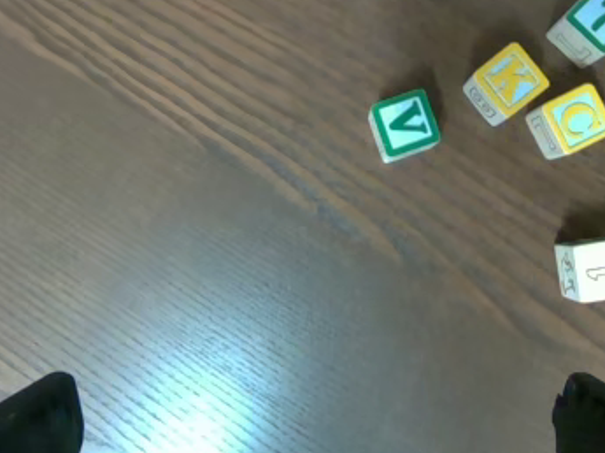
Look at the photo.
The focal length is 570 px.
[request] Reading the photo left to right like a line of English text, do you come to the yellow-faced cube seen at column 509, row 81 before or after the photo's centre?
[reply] after
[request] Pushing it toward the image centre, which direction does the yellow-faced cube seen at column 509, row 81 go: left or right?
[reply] left
